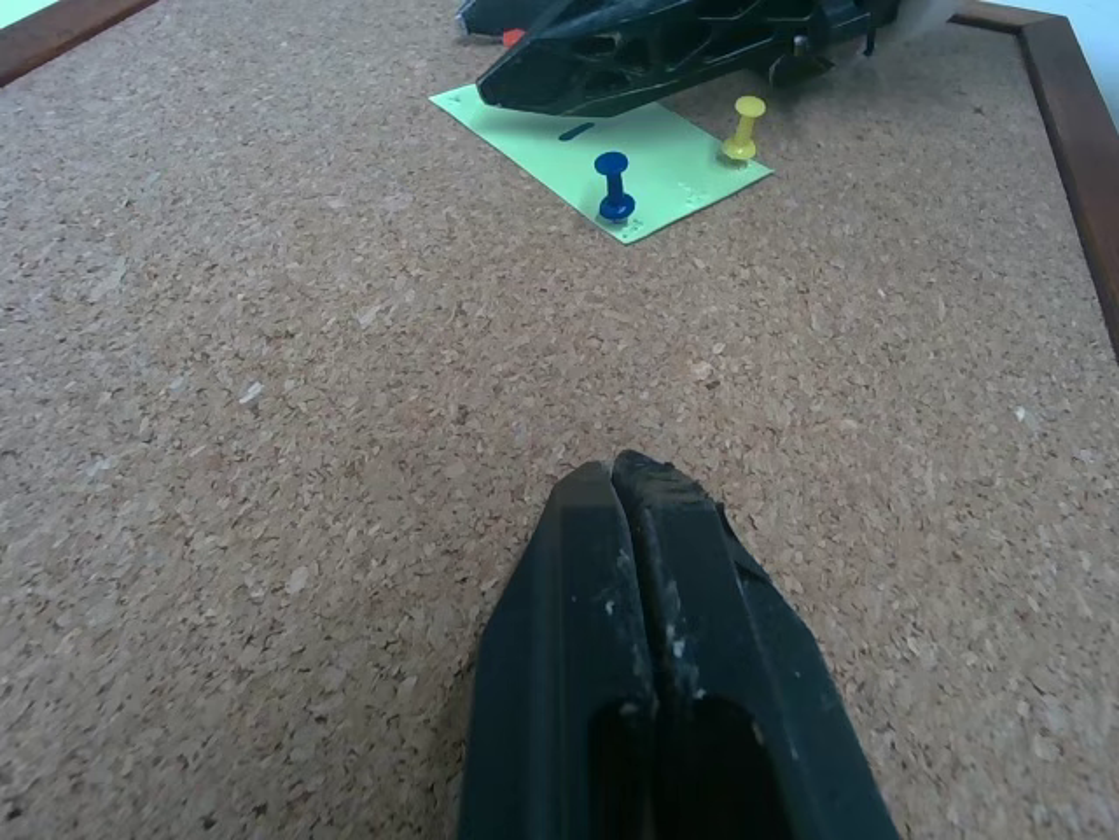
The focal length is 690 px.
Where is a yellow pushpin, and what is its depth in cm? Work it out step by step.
Position in the image: (747, 128)
Opposite edges: (736, 159), (751, 95)
Size in pixels = √((751 − 736)² + (159 − 95)²) = 66 px
Actual size ≈ 1.5 cm
Depth = focal length × actual size ÷ size in pixels = 690 × 1.5 ÷ 66 = 15.7 cm
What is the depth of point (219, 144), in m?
0.158
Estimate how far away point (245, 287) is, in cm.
12.9
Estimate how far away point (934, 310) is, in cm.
14.0
